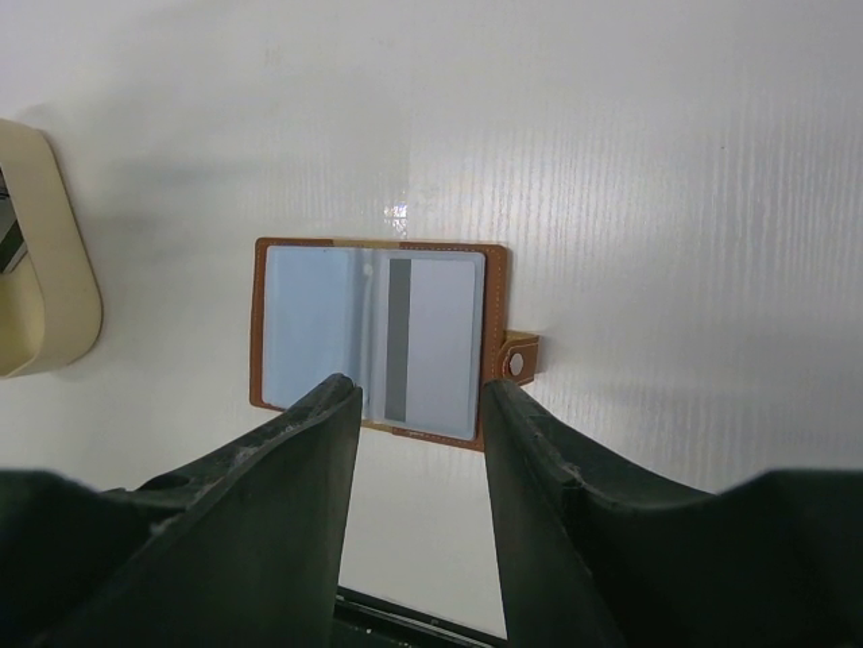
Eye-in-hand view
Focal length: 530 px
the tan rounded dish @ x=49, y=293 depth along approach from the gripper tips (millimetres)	153
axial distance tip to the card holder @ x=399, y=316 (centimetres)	10
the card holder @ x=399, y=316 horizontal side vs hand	left
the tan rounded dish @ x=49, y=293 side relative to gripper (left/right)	left
